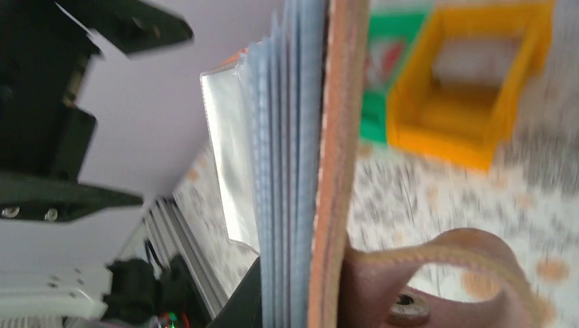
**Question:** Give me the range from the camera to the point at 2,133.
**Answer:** approx. 15.4 centimeters

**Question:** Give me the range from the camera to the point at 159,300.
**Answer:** approx. 47.6 centimeters

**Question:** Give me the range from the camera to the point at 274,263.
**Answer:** approx. 6.0 centimeters

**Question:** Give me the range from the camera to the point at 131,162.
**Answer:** approx. 67.9 centimeters

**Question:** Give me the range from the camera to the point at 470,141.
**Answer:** approx. 34.8 centimeters

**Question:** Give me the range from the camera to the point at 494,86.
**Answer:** approx. 33.7 centimeters

